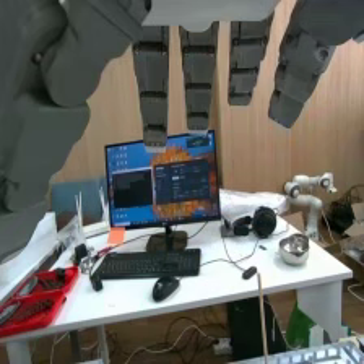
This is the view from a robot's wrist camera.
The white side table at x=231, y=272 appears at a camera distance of 84.4 cm.
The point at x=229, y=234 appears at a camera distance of 111.5 cm.
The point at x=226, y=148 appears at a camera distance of 262.3 cm.
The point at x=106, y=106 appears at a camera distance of 261.8 cm.
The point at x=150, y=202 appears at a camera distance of 108.9 cm.
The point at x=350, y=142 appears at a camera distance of 283.9 cm.
